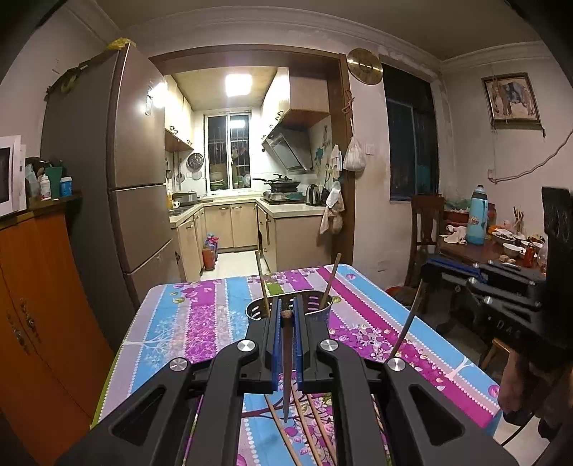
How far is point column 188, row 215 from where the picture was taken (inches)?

80.9in

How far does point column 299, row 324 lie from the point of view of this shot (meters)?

0.098m

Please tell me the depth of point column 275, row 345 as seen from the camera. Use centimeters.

8.4cm

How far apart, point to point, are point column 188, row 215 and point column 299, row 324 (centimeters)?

221.3cm

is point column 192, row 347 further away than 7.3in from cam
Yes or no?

Yes

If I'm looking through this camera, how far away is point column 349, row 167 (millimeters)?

1467mm

